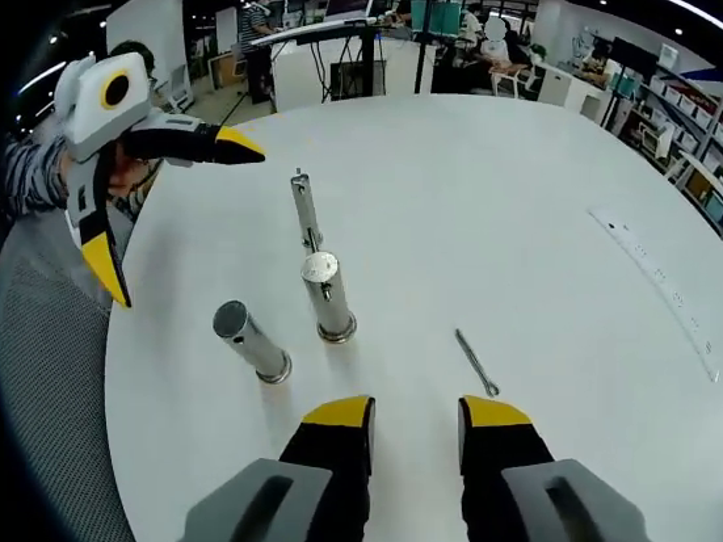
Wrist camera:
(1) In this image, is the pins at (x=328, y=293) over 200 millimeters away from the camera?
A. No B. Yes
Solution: A
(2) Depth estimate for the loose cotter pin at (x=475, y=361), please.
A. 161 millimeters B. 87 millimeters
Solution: A
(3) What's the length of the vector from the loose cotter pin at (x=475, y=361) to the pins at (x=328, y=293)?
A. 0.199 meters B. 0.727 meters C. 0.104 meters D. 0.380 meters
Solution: C
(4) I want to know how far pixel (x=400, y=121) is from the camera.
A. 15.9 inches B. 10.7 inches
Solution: A
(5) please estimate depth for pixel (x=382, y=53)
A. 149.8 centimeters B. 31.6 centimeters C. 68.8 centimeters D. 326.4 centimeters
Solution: A
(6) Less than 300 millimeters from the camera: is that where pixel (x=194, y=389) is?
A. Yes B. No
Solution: A
